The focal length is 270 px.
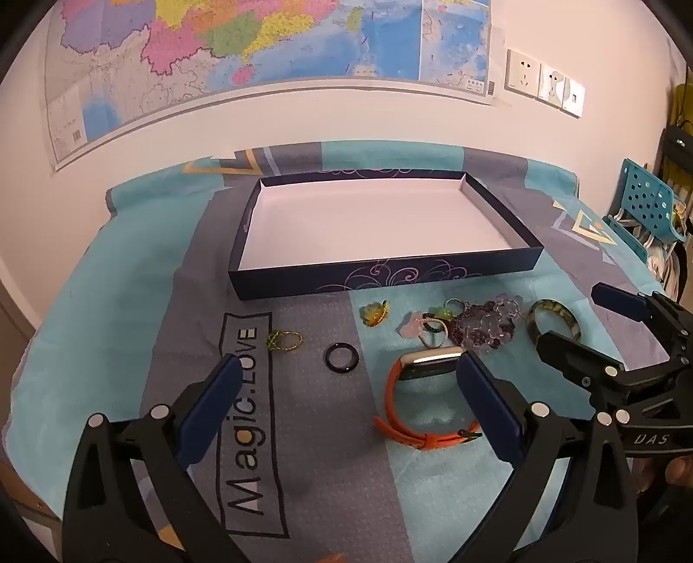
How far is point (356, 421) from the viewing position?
0.141 meters

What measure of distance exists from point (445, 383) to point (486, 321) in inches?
2.51

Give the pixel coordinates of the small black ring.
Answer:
(342, 356)

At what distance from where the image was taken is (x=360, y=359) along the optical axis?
0.566 ft

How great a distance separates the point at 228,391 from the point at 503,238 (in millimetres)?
310

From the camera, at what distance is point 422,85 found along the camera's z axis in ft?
1.105

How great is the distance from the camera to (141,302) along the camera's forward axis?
0.199 meters

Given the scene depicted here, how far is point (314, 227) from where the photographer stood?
0.919ft

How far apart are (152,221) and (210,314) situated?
24.3 cm

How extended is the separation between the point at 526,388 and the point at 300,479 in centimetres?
16.1

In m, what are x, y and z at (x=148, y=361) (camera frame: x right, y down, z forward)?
(-0.156, 0.064, 0.157)

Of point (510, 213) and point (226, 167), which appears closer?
point (510, 213)

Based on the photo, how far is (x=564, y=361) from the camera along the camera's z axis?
0.093m

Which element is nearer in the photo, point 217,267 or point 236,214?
point 217,267

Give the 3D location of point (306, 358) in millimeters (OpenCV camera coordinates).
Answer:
(-28, 53, 172)

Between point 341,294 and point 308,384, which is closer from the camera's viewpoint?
point 308,384

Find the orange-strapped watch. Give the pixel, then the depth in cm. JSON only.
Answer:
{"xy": [416, 399], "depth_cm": 15.1}

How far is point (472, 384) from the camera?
8.9 centimetres

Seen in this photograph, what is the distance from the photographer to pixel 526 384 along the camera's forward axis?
15.0cm
